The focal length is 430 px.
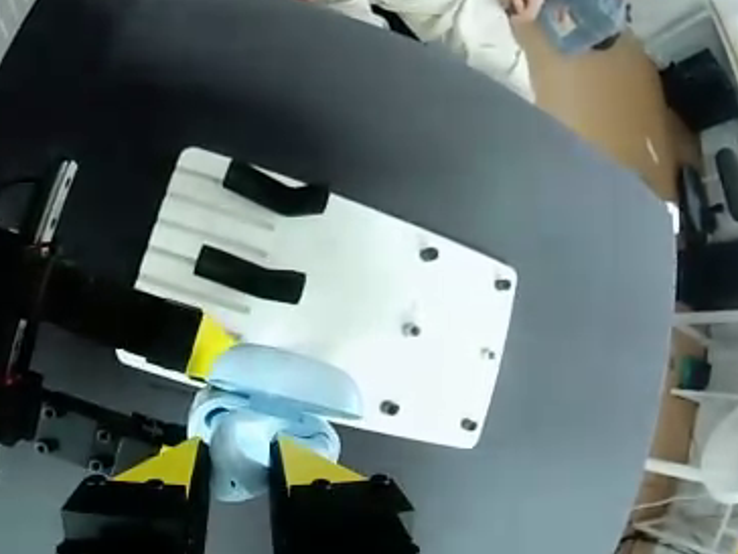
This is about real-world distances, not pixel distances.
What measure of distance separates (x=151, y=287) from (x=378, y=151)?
206 millimetres

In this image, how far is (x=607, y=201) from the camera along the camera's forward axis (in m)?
0.47

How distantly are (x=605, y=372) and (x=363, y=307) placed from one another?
1.065ft

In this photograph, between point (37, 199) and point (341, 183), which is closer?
point (37, 199)

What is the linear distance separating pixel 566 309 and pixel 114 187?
16.78 inches

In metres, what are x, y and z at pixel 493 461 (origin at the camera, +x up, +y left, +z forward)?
(-0.166, -0.124, 0.364)

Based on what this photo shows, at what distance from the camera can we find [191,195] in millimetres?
272

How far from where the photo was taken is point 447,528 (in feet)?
1.12

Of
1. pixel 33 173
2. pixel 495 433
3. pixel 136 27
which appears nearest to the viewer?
pixel 33 173

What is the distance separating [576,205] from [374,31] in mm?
279

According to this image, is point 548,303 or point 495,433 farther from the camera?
point 548,303

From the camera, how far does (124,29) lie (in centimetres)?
26.8

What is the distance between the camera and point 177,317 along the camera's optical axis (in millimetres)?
121

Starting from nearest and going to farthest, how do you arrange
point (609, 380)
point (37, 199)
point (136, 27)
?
point (37, 199) → point (136, 27) → point (609, 380)

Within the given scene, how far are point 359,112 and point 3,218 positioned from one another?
293 mm

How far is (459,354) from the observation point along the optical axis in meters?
0.35

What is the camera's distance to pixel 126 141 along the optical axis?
264mm

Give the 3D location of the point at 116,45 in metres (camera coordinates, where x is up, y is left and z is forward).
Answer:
(0.192, 0.189, 0.265)

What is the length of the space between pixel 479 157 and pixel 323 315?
214 millimetres

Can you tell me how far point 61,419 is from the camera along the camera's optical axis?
4.22 inches

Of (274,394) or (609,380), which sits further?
(609,380)

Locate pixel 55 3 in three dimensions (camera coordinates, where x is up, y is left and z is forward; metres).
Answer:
(0.251, 0.251, 0.243)

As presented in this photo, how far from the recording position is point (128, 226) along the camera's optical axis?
260 mm
